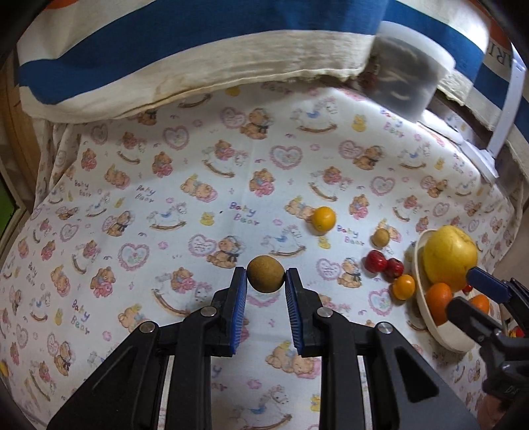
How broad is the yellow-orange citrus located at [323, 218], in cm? About 3.1 cm across.
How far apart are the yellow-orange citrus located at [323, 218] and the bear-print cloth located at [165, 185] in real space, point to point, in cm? Best guess: 19.7 cm.
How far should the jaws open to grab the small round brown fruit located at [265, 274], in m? Looks like 0.025 m.
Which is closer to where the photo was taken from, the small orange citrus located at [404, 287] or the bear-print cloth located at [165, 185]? Looks like the small orange citrus.
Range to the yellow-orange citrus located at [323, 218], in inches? The yellow-orange citrus located at [323, 218] sits about 8.5 in away.
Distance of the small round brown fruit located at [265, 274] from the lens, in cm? Its depth is about 11.7 cm.
